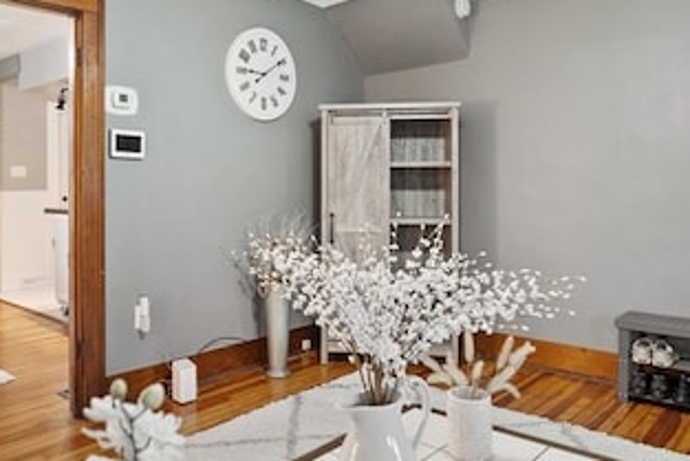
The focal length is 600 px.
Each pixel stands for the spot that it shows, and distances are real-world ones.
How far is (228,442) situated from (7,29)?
12.3 ft

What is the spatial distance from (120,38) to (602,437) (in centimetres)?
298

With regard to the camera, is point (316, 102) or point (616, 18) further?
point (316, 102)

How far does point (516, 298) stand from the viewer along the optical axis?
4.57 ft

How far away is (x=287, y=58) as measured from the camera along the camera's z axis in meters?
3.87

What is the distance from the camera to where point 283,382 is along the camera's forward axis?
3544 millimetres

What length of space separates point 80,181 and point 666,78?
3.15 m

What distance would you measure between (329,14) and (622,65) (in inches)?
75.3

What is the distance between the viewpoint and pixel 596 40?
11.7 ft

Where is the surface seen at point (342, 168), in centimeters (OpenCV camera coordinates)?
(-3, -42, 391)

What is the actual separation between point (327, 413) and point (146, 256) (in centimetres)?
124

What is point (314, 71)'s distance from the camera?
4.10 m

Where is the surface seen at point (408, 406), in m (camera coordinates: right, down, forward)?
(0.21, 0.59, 2.15)

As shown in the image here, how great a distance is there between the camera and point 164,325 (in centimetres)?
326

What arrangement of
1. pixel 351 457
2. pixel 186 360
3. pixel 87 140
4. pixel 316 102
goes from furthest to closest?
pixel 316 102
pixel 186 360
pixel 87 140
pixel 351 457

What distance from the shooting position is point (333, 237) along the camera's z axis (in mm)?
3919

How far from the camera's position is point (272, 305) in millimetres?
3603

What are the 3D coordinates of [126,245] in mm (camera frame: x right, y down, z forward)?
(-1151, 73, 3038)

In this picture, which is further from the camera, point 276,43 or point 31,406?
point 276,43

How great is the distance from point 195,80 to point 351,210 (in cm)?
130

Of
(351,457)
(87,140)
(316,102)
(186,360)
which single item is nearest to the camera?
(351,457)

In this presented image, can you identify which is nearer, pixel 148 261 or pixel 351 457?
pixel 351 457

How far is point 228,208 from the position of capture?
141 inches
